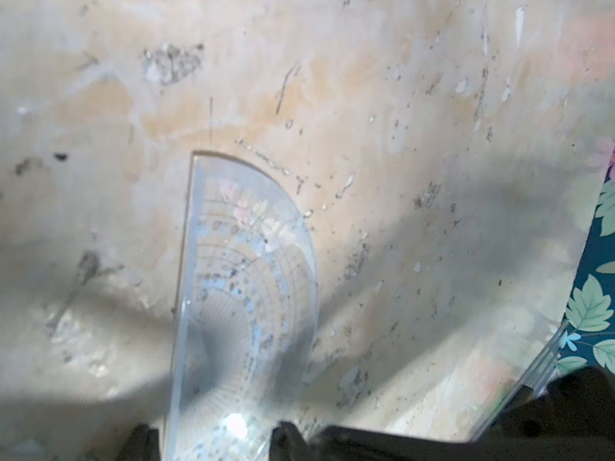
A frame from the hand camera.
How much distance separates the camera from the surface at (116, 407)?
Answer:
3.3 inches.
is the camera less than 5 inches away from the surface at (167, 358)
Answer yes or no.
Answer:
Yes.
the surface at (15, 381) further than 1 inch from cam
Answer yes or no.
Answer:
Yes.
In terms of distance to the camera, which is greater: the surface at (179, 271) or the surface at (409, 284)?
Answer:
The surface at (409, 284).
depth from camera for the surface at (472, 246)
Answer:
10.1 inches.
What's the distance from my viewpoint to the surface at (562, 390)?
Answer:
5.9 inches.
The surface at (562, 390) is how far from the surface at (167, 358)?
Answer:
5.1 inches.
